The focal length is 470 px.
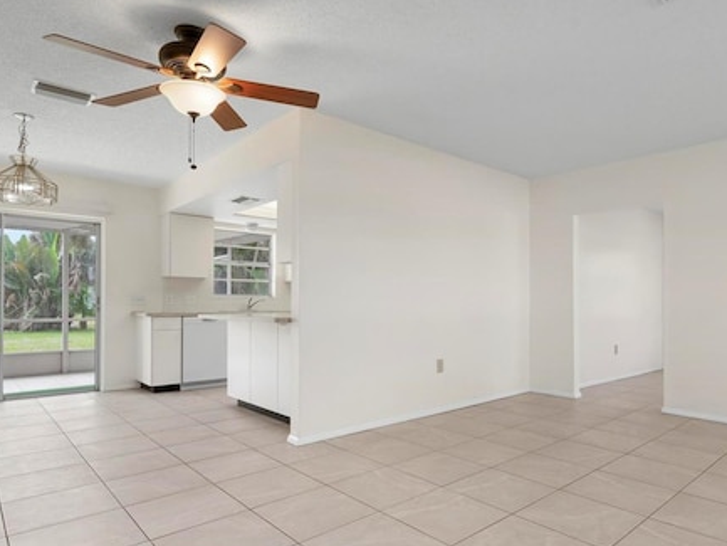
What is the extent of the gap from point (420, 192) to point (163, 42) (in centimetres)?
249

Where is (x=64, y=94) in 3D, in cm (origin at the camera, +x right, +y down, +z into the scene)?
(-205, -121, 350)

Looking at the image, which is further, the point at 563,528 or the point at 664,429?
the point at 664,429

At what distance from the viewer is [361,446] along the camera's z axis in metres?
3.57

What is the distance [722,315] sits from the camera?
4.15m

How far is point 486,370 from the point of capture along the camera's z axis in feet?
16.8

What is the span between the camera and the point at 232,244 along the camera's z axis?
7235mm

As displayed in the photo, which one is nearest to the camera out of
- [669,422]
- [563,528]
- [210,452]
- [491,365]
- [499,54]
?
[563,528]

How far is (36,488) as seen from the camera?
2.86 metres

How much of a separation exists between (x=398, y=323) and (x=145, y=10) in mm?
2892

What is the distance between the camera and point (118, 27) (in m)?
2.74

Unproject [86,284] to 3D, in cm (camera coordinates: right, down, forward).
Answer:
(-355, 17, 635)

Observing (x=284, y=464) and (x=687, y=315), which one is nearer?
(x=284, y=464)

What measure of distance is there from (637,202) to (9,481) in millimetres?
5714

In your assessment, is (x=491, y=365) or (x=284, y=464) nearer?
(x=284, y=464)

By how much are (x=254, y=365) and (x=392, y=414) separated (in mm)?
1413

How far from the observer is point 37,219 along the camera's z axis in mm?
5894

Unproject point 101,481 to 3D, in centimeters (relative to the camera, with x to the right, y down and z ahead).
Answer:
(-161, 129, 295)

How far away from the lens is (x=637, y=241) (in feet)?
22.8

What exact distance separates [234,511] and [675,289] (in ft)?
14.3

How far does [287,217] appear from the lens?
3.93m

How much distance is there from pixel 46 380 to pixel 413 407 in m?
5.44

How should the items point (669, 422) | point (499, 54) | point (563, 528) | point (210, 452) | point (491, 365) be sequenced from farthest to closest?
1. point (491, 365)
2. point (669, 422)
3. point (210, 452)
4. point (499, 54)
5. point (563, 528)
